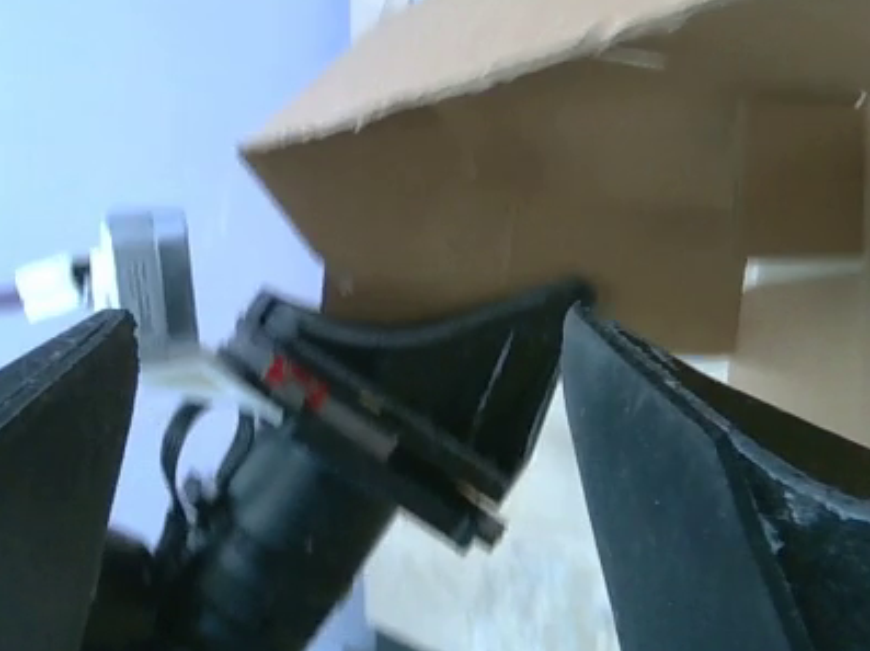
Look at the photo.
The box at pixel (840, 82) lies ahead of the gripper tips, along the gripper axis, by 0.129 m.
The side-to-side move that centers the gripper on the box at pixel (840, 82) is 0.157 m right.
